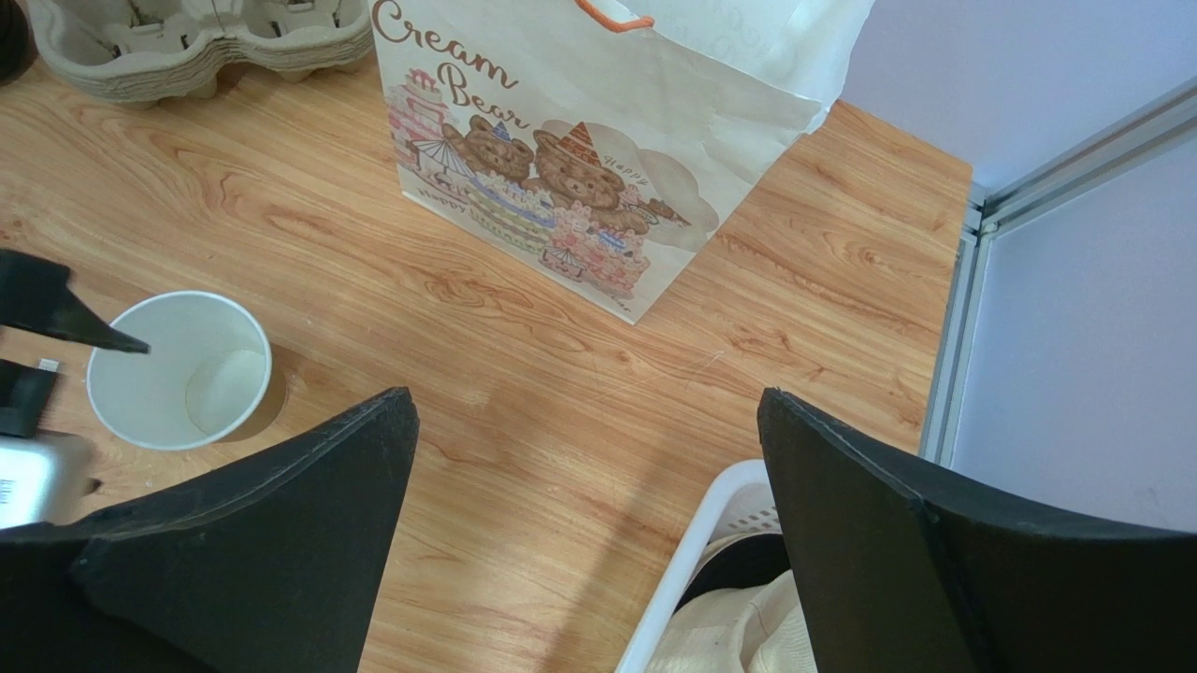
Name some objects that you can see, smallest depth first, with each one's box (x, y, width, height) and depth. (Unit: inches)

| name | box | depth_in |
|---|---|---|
| white paper bag | [371, 0, 502, 322] | 11.9 |
| beige cloth | [646, 571, 170, 102] | 12.3 |
| white plastic basket | [615, 460, 165, 213] | 14.5 |
| white plastic cup | [86, 291, 186, 160] | 15.7 |

